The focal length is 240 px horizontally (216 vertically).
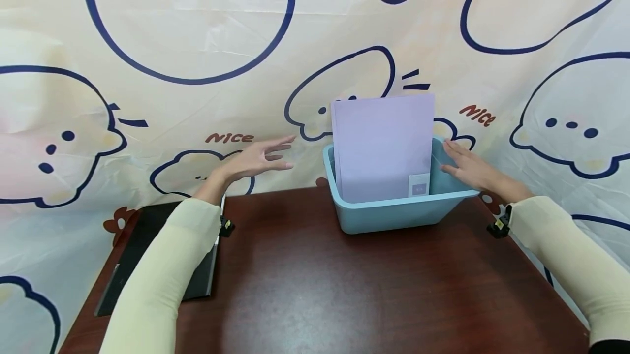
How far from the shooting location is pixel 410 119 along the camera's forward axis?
0.59 m

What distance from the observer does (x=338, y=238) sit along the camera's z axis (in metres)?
0.60

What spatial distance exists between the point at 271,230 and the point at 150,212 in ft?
1.16

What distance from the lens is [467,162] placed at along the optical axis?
0.50 m

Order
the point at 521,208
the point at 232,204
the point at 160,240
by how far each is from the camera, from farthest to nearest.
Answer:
the point at 232,204, the point at 521,208, the point at 160,240

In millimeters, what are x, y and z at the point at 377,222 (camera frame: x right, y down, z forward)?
(134, 119, 555)

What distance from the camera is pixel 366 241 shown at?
0.59 m

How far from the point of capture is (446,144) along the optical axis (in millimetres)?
586

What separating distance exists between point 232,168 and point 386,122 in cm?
38.8

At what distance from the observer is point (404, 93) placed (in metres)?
0.57

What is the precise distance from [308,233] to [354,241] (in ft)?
0.40

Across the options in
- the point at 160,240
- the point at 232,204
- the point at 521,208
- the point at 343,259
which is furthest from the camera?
the point at 232,204

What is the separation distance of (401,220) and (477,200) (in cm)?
27.9

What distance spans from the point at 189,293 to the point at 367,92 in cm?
62.6

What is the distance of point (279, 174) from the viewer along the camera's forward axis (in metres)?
0.69

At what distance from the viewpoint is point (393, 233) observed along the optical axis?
2.006 feet

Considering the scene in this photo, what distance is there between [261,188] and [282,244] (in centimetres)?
20.4

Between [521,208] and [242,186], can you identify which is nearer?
[521,208]

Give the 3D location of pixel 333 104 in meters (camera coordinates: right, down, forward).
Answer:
(0.030, -0.198, 0.574)

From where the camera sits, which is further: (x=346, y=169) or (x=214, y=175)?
(x=346, y=169)

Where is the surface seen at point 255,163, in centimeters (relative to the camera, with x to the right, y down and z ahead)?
(-12.4, -2.9, 44.4)

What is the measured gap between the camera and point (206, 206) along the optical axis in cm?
37.9

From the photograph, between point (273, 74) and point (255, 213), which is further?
point (255, 213)
